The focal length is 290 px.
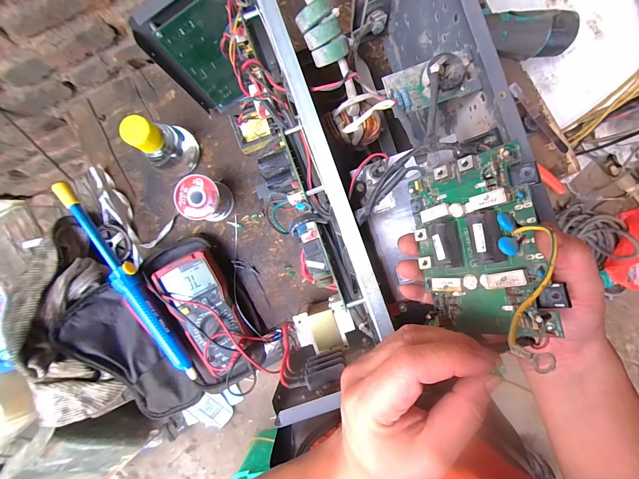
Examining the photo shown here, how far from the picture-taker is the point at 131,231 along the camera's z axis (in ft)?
1.535

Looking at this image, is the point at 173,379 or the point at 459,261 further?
the point at 173,379

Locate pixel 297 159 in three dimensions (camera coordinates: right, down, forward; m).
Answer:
(-0.022, -0.080, 0.289)

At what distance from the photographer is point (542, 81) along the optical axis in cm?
48.9

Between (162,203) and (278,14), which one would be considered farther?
(162,203)

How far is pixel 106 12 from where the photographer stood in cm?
49.5

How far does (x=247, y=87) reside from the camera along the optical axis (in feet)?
0.964

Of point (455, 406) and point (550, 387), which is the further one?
point (550, 387)

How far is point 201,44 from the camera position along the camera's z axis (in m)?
0.328

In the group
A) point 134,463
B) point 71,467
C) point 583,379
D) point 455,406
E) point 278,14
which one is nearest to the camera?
point 455,406

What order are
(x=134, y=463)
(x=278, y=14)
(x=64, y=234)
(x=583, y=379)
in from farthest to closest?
(x=134, y=463)
(x=64, y=234)
(x=278, y=14)
(x=583, y=379)

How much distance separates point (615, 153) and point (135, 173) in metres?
1.584

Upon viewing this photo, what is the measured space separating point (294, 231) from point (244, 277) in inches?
8.99

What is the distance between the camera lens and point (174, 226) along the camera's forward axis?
1.548 ft

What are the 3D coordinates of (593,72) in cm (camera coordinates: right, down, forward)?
(39.2, -23.8, 41.4)

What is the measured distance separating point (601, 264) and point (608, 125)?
0.520 meters

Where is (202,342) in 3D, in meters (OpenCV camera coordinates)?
(-0.174, 0.154, 0.430)

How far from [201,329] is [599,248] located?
57.63 inches

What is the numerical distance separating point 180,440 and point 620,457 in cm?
162.4

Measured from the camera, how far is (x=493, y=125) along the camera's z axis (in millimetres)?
293

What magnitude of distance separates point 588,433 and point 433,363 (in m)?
0.177

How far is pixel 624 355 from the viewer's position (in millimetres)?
1177

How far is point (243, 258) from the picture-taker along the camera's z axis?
0.473m
